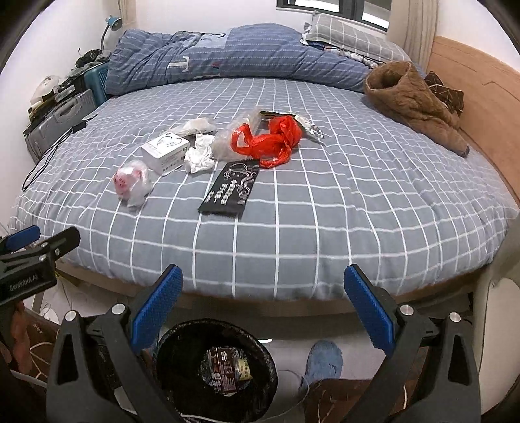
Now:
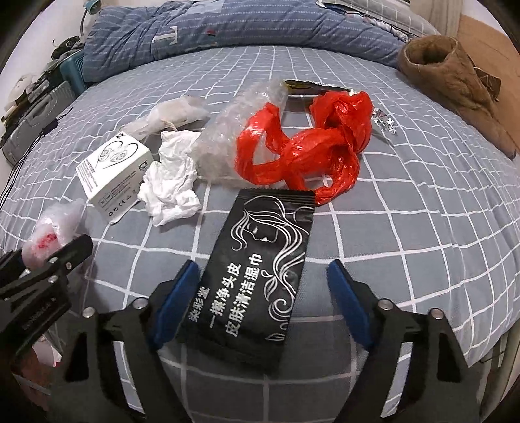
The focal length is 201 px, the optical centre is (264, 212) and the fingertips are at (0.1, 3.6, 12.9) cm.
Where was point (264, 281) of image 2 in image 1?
[237, 187]
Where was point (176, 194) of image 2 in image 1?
[202, 161]
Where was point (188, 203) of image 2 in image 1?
[208, 164]
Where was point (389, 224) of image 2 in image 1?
[304, 175]
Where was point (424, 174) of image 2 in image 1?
[342, 159]
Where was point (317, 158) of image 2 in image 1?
[267, 147]
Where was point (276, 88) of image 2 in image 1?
[254, 116]
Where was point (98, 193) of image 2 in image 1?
[162, 157]
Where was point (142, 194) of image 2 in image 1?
[186, 160]
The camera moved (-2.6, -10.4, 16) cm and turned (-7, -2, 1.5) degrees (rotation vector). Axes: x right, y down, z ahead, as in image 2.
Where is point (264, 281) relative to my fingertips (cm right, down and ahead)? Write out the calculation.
Same point in image 1: (237, 187)
Lens distortion: small
Corrected for the turn = (237, 187) rotated by (7, 2, -1.5) degrees = (243, 162)
Parallax in y = 162 - 281 = -119 px
Pixels from centre = 162 - 212 = -50 px
Depth = (focal length × move down - pixels from centre × move ahead) / parallax = (201 × (-10.4) - (-50) × 16) / (-119) = (-2090.4 - (-800)) / (-119) = -1290.4 / (-119) = 10.8 cm
Right of the camera ≈ 0.0 cm
Down from the camera ≈ 3.9 cm
From the fingertips = (right, down, depth) - fingertips = (0.0, 3.9, 10.8) - (0.1, 3.6, 12.9) = (-0.1, 0.3, -2.1) cm
Would the fingertips close on that exact spot? yes
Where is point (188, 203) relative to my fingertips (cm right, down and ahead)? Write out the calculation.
Same point in image 1: (208, 164)
Lens distortion: small
Corrected for the turn = (208, 164) rotated by (7, 2, -1.5) degrees = (212, 139)
Parallax in y = 139 - 203 = -64 px
Pixels from centre = 139 - 212 = -73 px
Depth = (focal length × move down - pixels from centre × move ahead) / parallax = (201 × (-10.4) - (-73) × 16) / (-64) = (-2090.4 - (-1168)) / (-64) = -922.4 / (-64) = 14.4 cm
Right of the camera ≈ -5.7 cm
Down from the camera ≈ -0.6 cm
From the fingertips = (right, down, depth) - fingertips = (-5.7, -0.6, 14.4) - (0.1, 3.6, 12.9) = (-5.8, -4.2, 1.5) cm
Would the fingertips close on that exact spot? no
